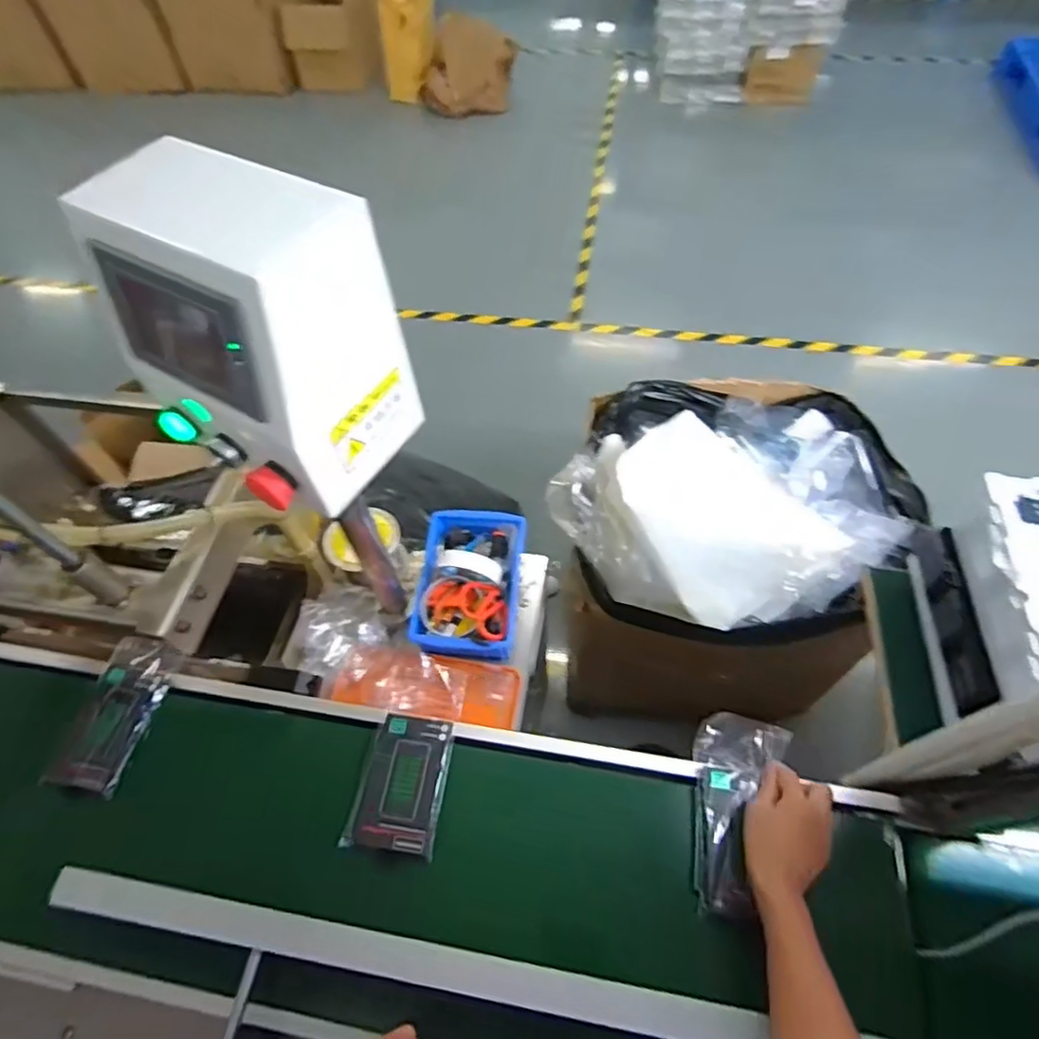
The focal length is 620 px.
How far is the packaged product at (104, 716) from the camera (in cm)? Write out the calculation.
Edge pixels: (155, 637), (73, 790)
Real span ≈ 20.3 cm
Apparent span = √((155 − 73)² + (790 − 637)²) = 174 px
Depth = focal length × real span / apparent span = 620 × 20.3 / 174 = 72.3 cm
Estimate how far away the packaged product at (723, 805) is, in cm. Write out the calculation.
Edge pixels: (749, 718), (707, 913)
Real span ≈ 20.1 cm
Apparent span = √((749 − 707)² + (913 − 718)²) = 199 px
Depth = focal length × real span / apparent span = 620 × 20.1 / 199 = 62.6 cm
